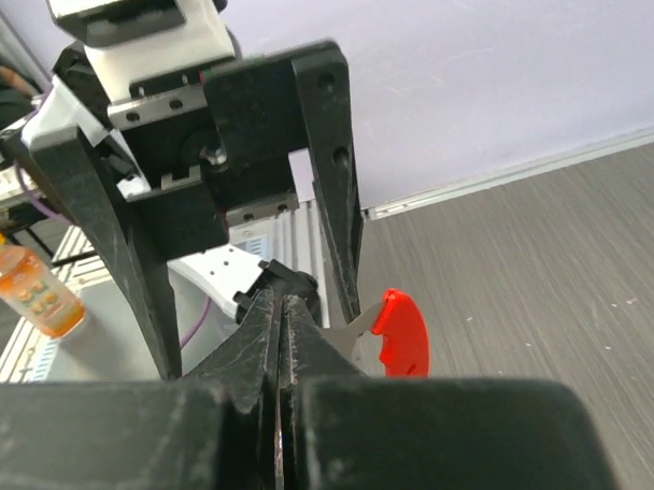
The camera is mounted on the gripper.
The point at (168, 326) appears at a camera distance of 0.210m.
The point at (602, 195) appears at a camera distance of 0.639m.
The point at (117, 340) appears at a camera distance of 0.705m.
The point at (564, 333) appears at a camera distance of 0.517m.
